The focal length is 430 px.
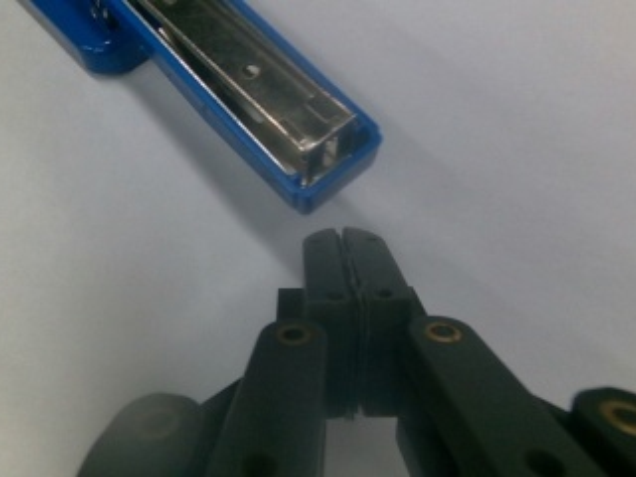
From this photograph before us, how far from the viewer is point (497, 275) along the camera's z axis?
0.387ft

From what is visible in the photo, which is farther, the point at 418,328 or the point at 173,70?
the point at 173,70

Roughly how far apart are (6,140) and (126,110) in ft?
0.119

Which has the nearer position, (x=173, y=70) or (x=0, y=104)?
(x=173, y=70)

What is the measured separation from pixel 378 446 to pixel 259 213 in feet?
0.219

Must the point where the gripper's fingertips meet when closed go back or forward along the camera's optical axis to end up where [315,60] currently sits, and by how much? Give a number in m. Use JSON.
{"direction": "forward", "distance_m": 0.024}

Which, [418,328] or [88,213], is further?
[88,213]

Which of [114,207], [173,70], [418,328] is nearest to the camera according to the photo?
[418,328]

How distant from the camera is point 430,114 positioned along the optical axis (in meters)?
0.132

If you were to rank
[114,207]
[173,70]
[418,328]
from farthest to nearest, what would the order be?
[114,207]
[173,70]
[418,328]

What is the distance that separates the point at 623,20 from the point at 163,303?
169 millimetres

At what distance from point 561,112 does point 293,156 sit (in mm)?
94

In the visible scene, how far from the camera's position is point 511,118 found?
13.3cm

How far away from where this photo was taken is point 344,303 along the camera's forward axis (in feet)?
0.252

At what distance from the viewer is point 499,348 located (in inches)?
4.41

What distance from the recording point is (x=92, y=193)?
0.397 ft

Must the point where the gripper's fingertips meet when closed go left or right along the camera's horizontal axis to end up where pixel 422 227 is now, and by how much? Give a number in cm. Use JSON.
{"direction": "right", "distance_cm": 2.4}

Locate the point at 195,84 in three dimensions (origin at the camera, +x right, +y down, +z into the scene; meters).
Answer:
(-0.028, -0.035, 0.097)

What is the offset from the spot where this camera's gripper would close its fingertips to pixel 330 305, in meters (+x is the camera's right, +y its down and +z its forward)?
(-0.002, 0.005, -0.036)

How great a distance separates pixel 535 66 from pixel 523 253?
0.063 metres

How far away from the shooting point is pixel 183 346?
109 mm

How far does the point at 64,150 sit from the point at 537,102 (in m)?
0.144

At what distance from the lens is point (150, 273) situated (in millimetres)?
115

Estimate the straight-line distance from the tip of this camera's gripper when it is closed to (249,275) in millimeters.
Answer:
23

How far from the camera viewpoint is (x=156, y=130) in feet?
0.419

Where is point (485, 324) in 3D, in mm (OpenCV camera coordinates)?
(43, 22, 114)

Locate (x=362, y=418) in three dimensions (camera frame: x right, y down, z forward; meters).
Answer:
(0.010, 0.042, 0.102)
